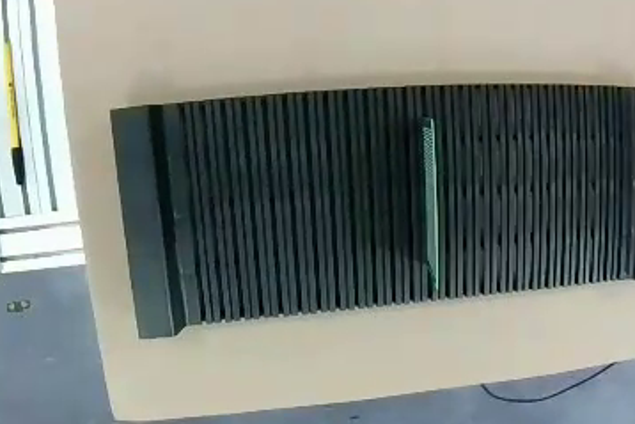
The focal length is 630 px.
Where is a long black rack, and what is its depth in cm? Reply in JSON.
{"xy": [281, 208], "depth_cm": 49.4}
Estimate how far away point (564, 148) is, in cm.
49.4
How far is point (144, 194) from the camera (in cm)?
45.9
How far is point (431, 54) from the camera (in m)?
0.490
